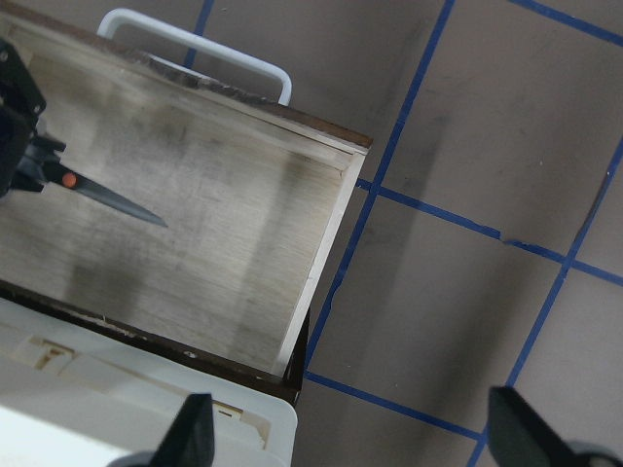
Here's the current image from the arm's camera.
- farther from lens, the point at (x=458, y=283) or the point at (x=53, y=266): the point at (x=458, y=283)
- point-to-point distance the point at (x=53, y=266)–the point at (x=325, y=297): 28.1 centimeters
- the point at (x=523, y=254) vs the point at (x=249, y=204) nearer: the point at (x=249, y=204)
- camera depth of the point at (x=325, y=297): 53.0 centimeters
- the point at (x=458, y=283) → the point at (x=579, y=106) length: 23.1 centimeters
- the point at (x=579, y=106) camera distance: 48.7 centimeters
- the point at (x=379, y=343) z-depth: 53.6 centimeters
